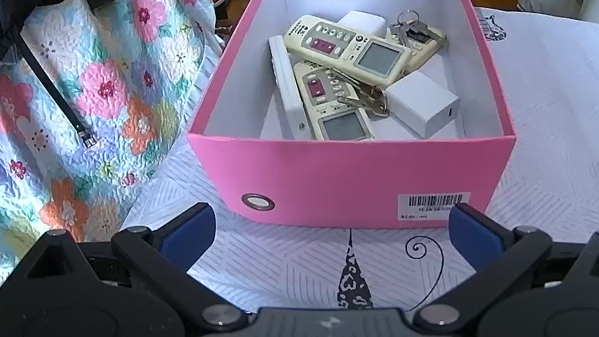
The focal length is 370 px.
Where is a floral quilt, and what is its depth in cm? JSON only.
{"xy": [103, 90], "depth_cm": 79.6}
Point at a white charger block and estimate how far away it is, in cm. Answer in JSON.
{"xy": [425, 104], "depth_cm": 33.2}
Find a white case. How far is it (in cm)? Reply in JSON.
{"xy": [363, 22], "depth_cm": 43.6}
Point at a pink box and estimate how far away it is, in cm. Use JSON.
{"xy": [353, 176], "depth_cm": 23.3}
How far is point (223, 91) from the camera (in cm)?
28.4
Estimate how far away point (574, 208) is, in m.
0.265
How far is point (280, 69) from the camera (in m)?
0.352
